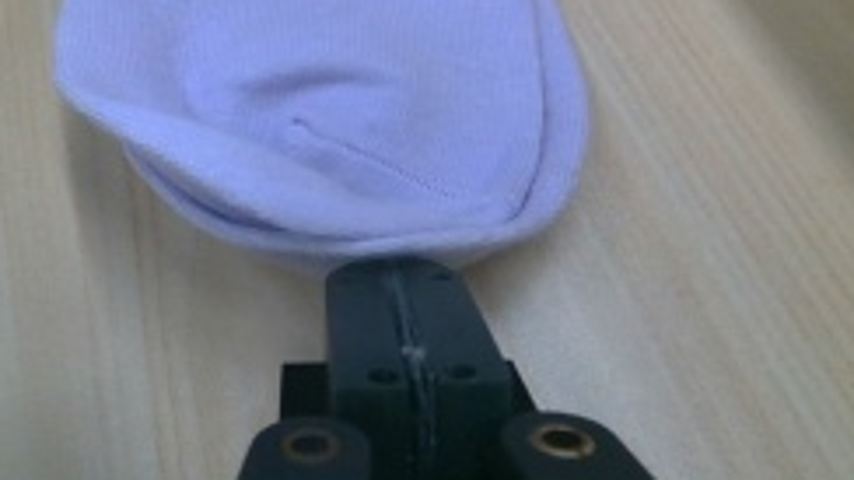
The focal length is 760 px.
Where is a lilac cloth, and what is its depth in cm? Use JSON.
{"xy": [313, 54], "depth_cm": 11.9}
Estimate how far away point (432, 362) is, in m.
0.073
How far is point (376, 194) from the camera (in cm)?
10.2
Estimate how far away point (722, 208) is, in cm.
12.1
